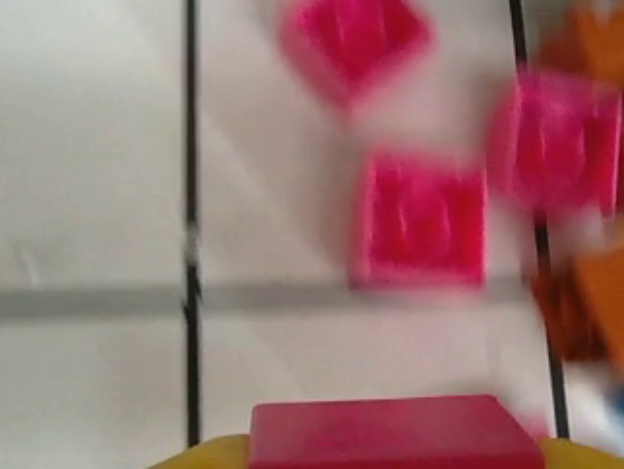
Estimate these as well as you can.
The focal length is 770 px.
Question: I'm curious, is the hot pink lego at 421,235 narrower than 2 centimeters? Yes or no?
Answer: no

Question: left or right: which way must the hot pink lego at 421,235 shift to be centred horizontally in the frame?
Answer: left

